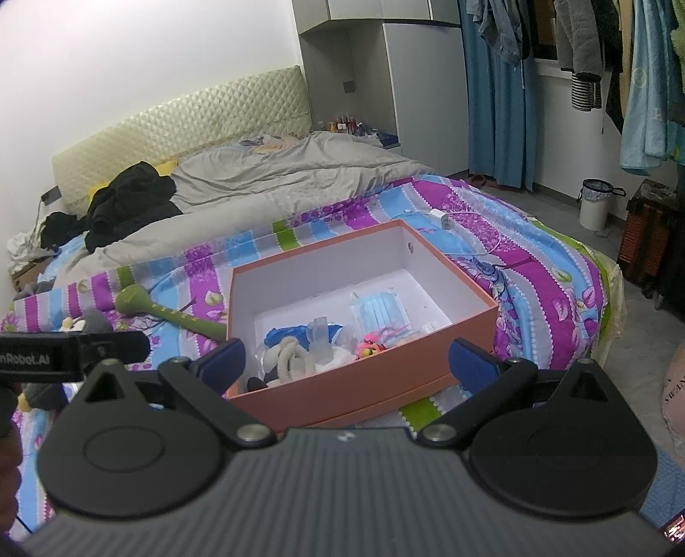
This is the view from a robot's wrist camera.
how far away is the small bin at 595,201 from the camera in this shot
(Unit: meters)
1.46 meters or so.
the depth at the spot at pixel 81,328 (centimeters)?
It's about 50 centimeters away.
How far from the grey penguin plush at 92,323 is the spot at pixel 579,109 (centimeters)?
Roughly 202 centimeters.
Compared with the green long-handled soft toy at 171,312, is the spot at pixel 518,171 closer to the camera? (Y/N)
N
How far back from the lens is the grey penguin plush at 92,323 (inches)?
The grey penguin plush at 92,323 sits about 21 inches away.
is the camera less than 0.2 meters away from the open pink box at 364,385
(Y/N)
N
